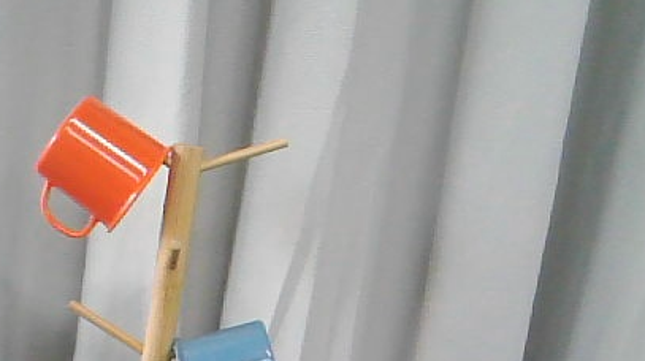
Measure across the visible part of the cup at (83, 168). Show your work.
Physical size ~ 6.8 cm
Edges: (48, 145), (134, 202)
Size in pixels = sqrt((134 - 48)**2 + (202 - 145)**2) = 103 px
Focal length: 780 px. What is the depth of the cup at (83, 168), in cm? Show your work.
Depth = focal length * physical size / size in pixels = 780 * 6.8 / 103 = 51.5 cm
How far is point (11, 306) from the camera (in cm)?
74.3
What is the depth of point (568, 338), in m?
0.69
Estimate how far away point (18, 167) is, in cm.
70.4
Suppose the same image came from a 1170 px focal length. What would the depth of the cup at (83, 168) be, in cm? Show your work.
Depth = focal length * physical size / size in pixels = 1170 * 6.8 / 103 = 77.2 cm
